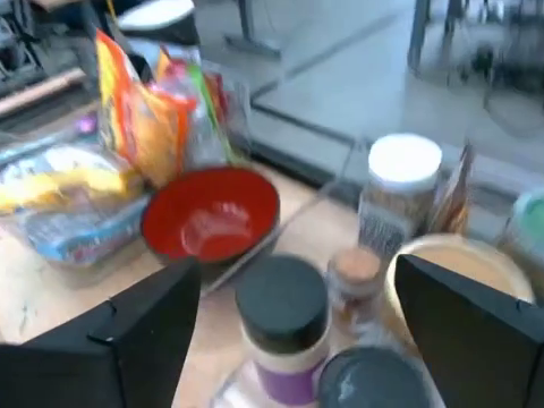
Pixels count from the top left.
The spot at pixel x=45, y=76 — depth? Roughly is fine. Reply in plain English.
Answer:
It's about 198 cm away.
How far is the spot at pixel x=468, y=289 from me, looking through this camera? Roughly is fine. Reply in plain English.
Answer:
Estimated at 8 cm.
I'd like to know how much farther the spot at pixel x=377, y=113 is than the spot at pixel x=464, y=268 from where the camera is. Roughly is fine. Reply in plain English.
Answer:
188 cm, approximately.
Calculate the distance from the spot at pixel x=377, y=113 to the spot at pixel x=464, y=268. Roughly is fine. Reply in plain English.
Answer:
That's roughly 202 cm.
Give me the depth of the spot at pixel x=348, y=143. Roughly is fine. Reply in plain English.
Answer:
The camera is 188 cm from the spot at pixel x=348, y=143.
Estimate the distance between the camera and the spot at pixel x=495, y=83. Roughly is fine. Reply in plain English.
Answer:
Close to 214 cm.
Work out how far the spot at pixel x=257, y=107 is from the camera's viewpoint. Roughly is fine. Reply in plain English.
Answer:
Maybe 227 cm.
